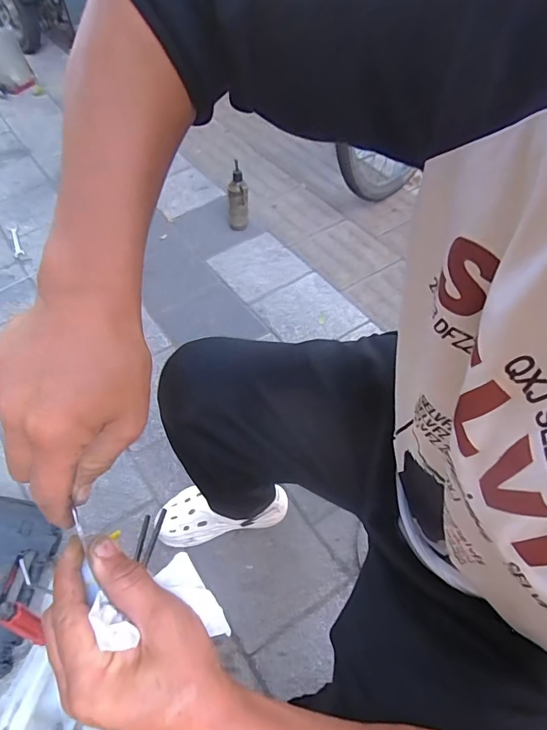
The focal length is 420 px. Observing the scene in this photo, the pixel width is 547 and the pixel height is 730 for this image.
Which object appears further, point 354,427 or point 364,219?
point 364,219

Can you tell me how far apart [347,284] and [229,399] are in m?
0.928

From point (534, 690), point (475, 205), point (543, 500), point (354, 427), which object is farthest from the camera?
point (354, 427)

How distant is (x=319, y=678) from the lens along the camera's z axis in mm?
701

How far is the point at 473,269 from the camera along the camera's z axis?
24.5cm

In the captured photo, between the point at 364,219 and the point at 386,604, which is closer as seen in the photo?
the point at 386,604

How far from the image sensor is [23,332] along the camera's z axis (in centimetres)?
24.9

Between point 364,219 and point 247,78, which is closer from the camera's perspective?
point 247,78

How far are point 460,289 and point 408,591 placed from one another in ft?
0.988

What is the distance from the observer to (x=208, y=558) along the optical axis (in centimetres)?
81.9

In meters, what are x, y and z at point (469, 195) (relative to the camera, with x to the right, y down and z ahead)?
(0.095, -0.080, 0.235)

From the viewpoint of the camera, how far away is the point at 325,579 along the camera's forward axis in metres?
0.820

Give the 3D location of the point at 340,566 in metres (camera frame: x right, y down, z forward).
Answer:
(0.133, 0.421, 0.835)

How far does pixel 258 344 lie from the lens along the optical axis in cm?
53.1

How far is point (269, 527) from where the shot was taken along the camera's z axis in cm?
86.8

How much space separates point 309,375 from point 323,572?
0.535m

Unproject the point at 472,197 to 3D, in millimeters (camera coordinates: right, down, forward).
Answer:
(96, -79, 233)

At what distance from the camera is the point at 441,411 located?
1.028 feet

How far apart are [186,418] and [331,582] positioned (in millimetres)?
546

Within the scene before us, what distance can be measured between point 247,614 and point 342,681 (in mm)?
506

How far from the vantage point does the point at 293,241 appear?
4.732ft

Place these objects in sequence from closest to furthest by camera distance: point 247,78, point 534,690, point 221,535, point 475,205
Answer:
point 475,205, point 247,78, point 534,690, point 221,535

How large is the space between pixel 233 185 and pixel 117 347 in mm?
1218
